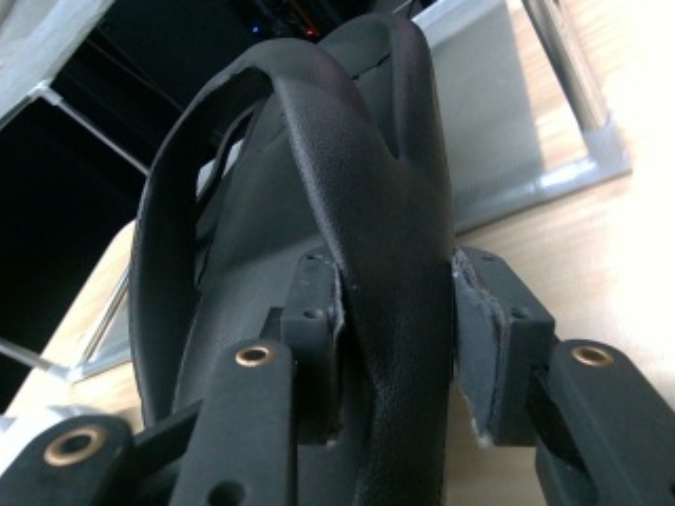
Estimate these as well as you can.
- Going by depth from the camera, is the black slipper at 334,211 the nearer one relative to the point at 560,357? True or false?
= false
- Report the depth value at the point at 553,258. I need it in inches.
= 6.9
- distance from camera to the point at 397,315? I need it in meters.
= 0.091
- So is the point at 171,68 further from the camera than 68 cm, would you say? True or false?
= true
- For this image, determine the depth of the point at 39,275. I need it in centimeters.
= 129.5
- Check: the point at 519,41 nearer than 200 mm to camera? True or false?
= false
